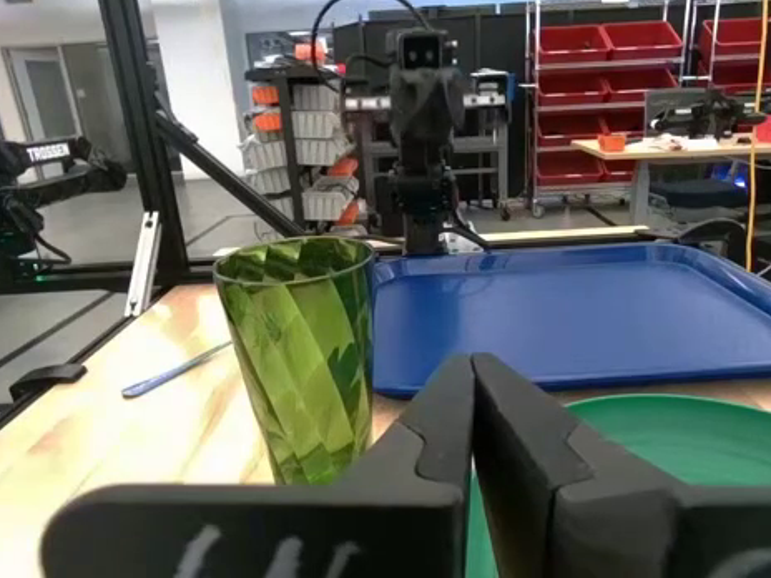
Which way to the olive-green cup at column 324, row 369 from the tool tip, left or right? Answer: left
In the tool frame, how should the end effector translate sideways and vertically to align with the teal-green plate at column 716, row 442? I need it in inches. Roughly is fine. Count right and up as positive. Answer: 7, -6
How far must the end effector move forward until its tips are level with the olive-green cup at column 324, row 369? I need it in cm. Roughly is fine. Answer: 13
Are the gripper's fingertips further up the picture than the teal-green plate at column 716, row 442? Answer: yes
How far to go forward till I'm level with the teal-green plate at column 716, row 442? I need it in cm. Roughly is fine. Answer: 18
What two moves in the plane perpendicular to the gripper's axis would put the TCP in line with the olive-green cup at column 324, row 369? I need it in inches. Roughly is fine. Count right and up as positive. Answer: -2, -3
